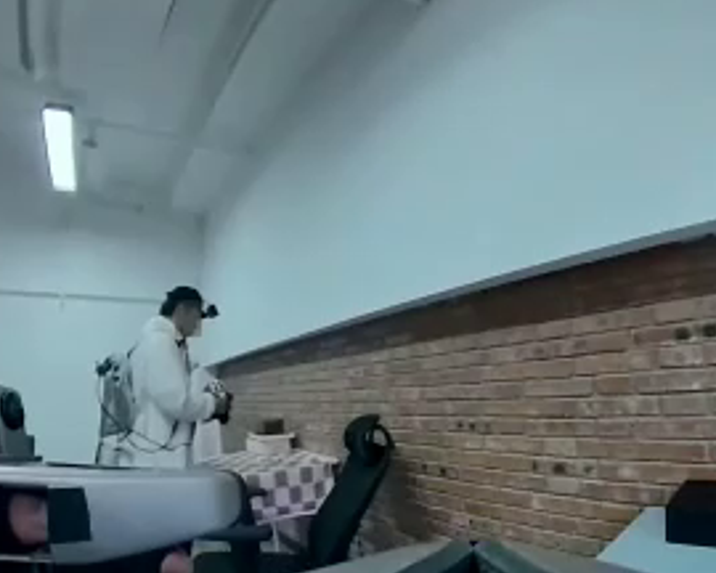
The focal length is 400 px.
Let me know the depth of the spot at [346, 263]. (in metres)
Answer: 1.88 metres
Compute the depth of the spot at [200, 208] in camera coordinates. (in metres)
Answer: 4.56 metres
Which is the more distant of the spot at [507, 500] and the spot at [369, 425]?
Answer: the spot at [369, 425]
How far does the spot at [298, 391] lie from the point of view of this shot in metres?
Answer: 2.54 metres
Pick the nearer of the spot at [624, 359] and the spot at [476, 529].
Answer: the spot at [624, 359]
Could you tell me how far apart the spot at [346, 263] and the spot at [298, 391] really are in metres?
Answer: 1.06 metres
